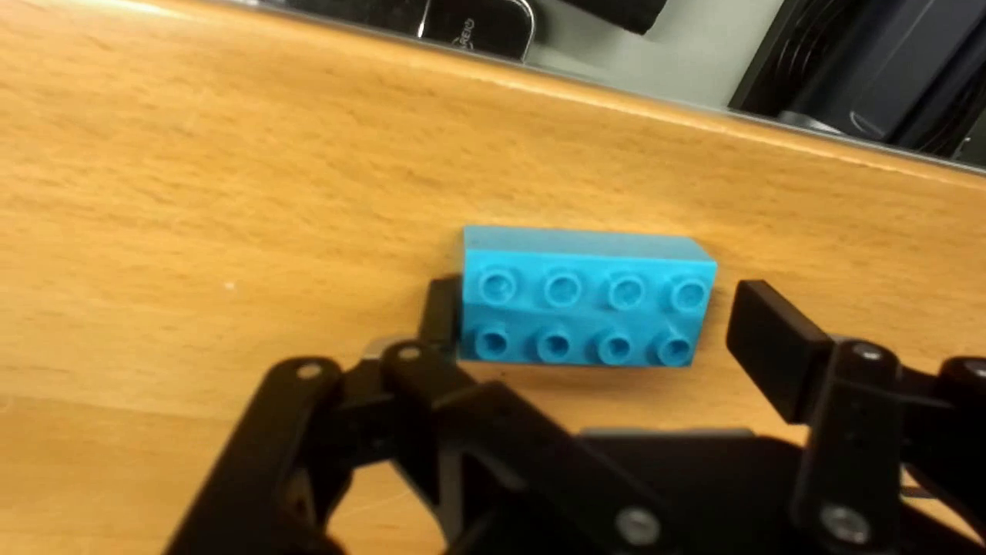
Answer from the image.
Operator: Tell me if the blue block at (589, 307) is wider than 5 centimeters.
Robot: no
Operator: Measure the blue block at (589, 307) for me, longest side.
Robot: 6.7 centimeters
